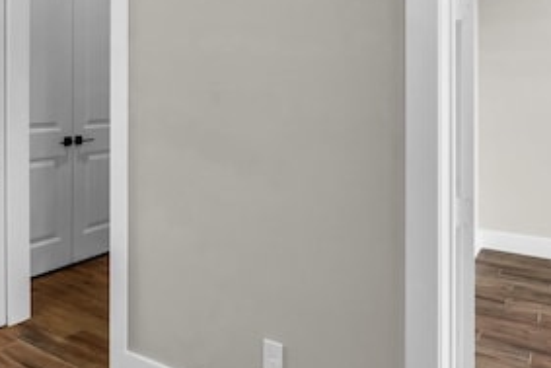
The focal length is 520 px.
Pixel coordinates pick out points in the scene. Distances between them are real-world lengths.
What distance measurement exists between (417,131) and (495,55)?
11.0ft

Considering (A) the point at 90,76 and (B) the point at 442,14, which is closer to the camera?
(B) the point at 442,14

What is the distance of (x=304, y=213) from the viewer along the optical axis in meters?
1.84

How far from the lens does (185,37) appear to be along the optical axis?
6.38 feet

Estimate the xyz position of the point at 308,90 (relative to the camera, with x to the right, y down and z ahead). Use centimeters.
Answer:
(10, -32, 177)

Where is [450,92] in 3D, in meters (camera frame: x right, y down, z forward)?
(0.50, -0.29, 1.68)

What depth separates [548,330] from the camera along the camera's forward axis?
333cm

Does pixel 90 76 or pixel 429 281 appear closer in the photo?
pixel 429 281

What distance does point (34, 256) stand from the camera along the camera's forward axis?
11.1 feet

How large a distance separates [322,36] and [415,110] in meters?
0.37

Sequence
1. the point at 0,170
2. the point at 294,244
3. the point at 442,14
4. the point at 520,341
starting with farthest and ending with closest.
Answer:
the point at 520,341, the point at 0,170, the point at 294,244, the point at 442,14

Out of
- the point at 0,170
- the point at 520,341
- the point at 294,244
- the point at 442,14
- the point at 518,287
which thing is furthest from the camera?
the point at 518,287

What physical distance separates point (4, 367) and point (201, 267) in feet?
3.73

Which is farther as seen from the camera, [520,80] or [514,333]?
[520,80]

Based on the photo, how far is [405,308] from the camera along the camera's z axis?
1.73m

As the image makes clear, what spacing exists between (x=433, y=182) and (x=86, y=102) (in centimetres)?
280

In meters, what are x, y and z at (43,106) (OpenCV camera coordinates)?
(-1.61, -0.53, 3.29)

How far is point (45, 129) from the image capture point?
3.32 metres

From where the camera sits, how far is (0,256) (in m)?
2.61

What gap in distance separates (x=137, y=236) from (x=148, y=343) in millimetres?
447

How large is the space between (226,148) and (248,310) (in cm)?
59

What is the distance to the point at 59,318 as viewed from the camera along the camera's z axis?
287 cm

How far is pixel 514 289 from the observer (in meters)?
3.94
